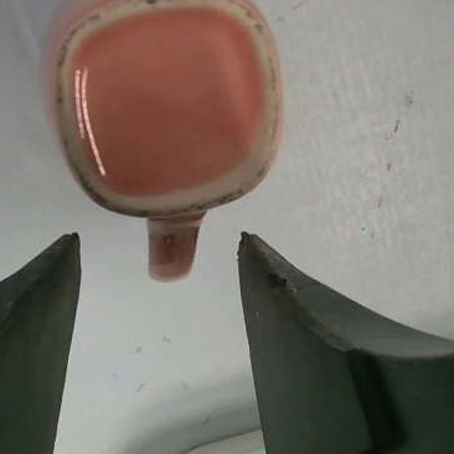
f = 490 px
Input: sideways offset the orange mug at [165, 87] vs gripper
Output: Right: 0.2 cm
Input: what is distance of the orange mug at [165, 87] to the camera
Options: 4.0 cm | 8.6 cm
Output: 8.6 cm
